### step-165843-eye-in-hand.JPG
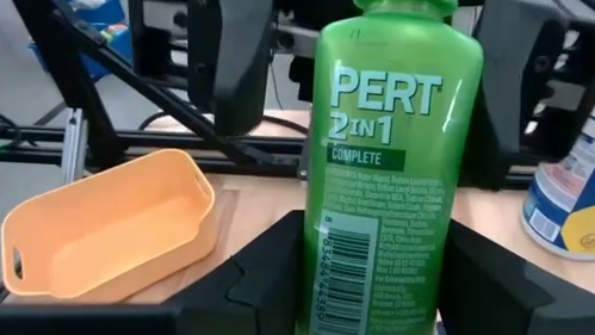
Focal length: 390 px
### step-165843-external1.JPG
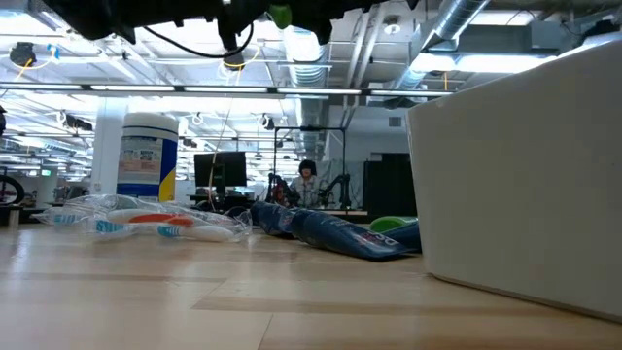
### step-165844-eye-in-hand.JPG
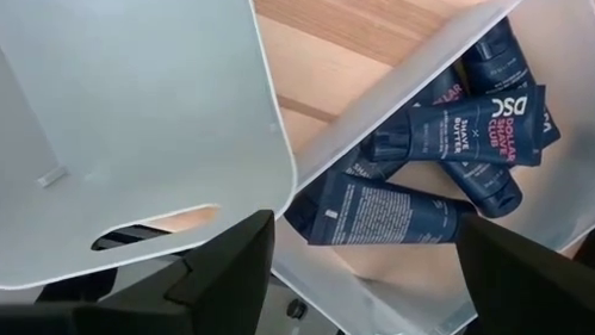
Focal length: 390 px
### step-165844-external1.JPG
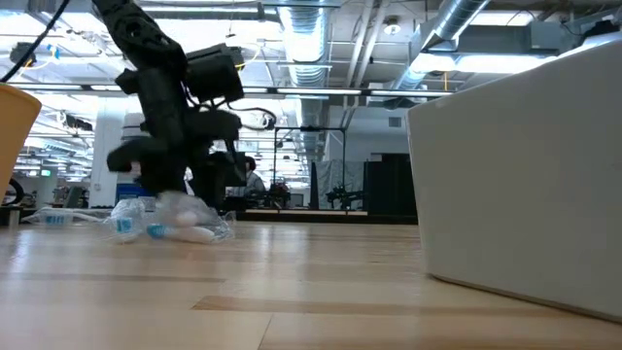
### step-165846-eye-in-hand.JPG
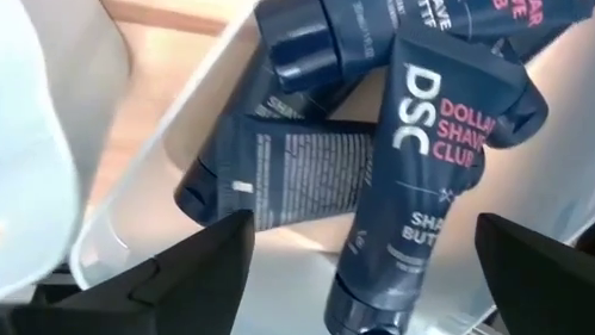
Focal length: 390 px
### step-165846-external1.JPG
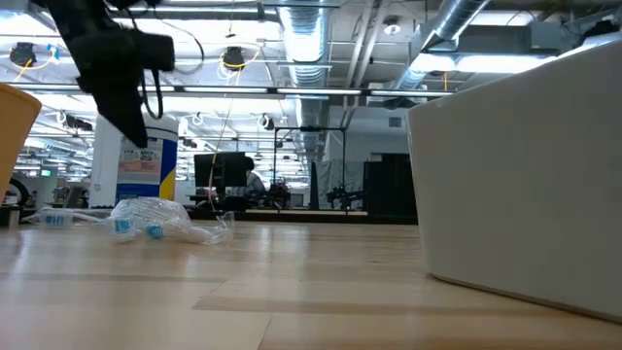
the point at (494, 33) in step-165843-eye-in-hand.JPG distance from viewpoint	0.111 m
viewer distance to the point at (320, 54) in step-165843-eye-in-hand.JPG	0.085 m
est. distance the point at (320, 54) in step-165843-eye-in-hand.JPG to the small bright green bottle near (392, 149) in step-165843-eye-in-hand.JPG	0.027 m
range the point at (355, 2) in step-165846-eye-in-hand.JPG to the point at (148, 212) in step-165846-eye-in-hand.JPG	0.124 m
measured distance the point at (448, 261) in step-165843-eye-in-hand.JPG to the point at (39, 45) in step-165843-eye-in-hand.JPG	0.566 m
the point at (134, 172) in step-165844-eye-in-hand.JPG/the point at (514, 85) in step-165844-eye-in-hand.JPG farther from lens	the point at (134, 172) in step-165844-eye-in-hand.JPG
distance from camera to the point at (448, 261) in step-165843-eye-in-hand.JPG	0.084 m
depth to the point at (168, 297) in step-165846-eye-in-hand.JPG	0.065 m
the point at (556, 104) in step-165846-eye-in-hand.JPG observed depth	0.165 m
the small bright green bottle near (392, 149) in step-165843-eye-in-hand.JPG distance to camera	0.078 m
